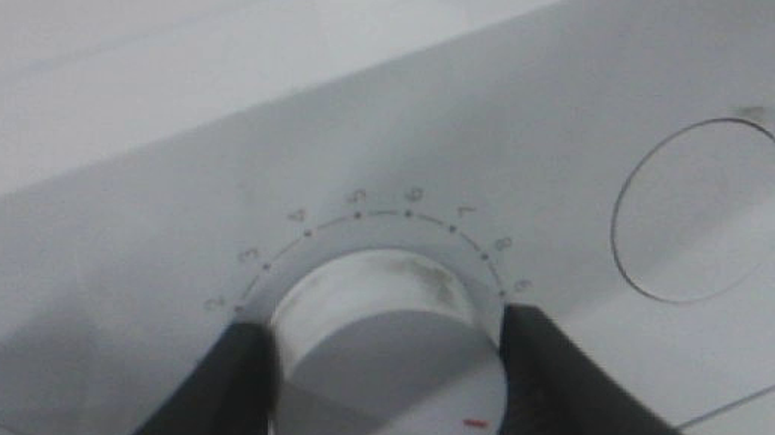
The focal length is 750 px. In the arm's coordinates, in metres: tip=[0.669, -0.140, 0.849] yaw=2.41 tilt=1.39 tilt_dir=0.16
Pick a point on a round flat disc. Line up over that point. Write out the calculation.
Round flat disc: at (705, 211)
Where the gripper would land: (367, 371)
Error right in the image ≈ -0.009 m (as if seen from straight overhead; perspective puts the point's pixel right of the landing spot)
Error up in the image ≈ -0.002 m
Image right, in the arm's axes = (cos(yaw), sin(yaw)) = (cos(2.41), sin(2.41)) = (-0.744, 0.668)
Image up, in the arm's axes = (-sin(yaw), cos(yaw)) = (-0.668, -0.744)
Move = error right × image right + error up × image up = -0.009 × (-0.744, 0.668) + (-0.002) × (-0.668, -0.744) = (0.008, -0.005) m
New position = tip + move = (0.669, -0.140) + (0.008, -0.005) = (0.677, -0.145) m
Length of the move = √(0.008² + (-0.005)²) = 0.009 m
Already lined up (within 0.02 m)? 0.009 < 0.02, so yes
